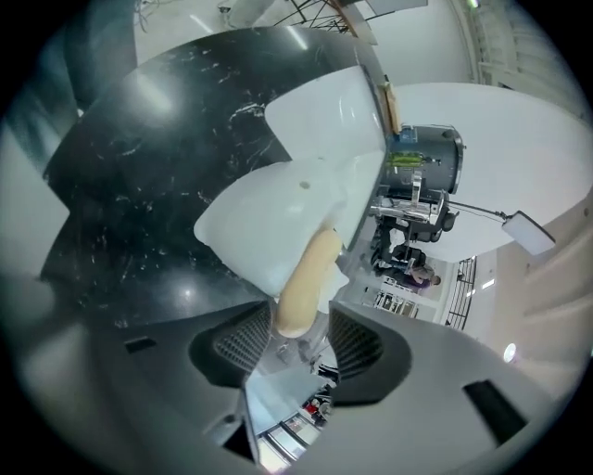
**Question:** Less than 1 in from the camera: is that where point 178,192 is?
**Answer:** no

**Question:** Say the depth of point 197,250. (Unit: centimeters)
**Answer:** Roughly 10.0 cm from the viewpoint.

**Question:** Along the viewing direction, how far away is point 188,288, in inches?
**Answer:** 3.8 in, roughly.

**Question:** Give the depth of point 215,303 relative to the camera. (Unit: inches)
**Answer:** 4.7 in from the camera.

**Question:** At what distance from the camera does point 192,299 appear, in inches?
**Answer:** It's about 4.0 in away.

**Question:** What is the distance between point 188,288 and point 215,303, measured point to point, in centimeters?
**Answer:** That's roughly 3.3 cm.

